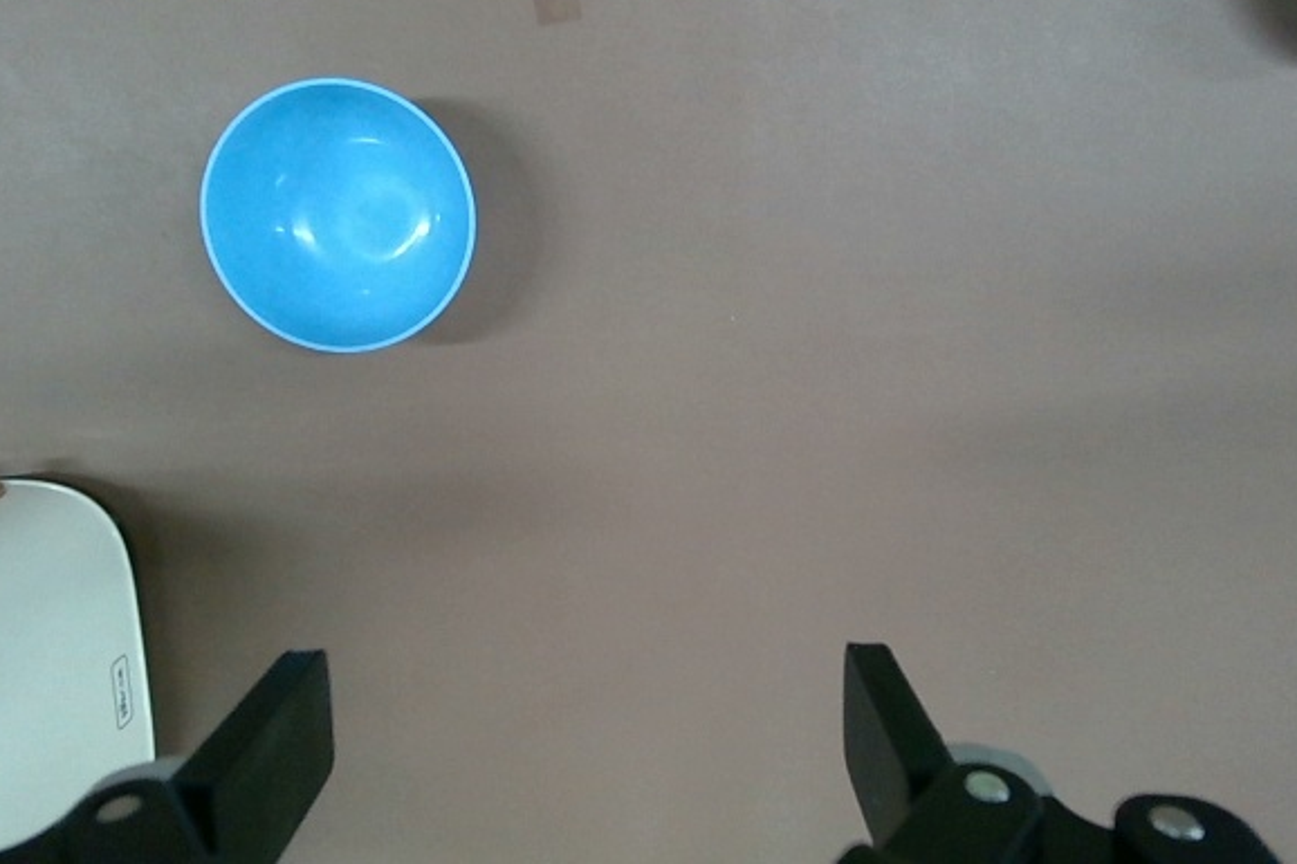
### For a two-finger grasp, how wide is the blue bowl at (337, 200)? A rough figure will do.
132 millimeters.

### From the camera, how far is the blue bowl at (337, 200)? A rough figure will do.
468 millimeters.

